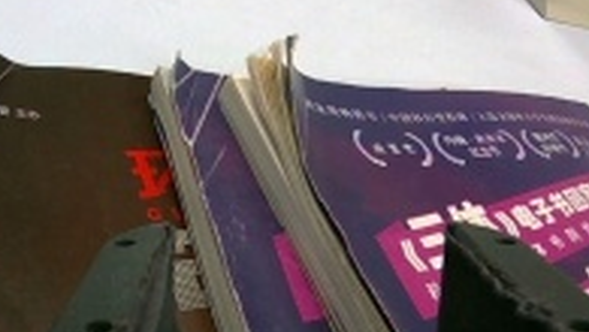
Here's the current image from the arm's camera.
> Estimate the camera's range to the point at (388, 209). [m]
0.172
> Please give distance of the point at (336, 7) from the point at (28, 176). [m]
0.173
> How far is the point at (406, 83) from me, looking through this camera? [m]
0.266
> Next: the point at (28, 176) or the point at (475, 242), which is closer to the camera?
point at (475, 242)
